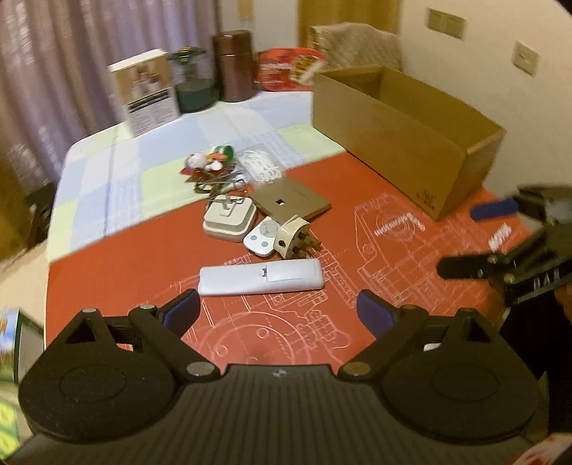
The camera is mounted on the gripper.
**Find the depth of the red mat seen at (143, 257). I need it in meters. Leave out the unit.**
0.335

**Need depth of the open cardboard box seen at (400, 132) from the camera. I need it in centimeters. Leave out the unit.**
35.3

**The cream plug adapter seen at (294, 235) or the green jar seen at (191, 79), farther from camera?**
green jar

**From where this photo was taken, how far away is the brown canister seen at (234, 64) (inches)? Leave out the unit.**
22.9

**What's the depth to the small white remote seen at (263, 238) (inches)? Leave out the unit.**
13.3

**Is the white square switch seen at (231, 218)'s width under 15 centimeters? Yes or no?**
yes

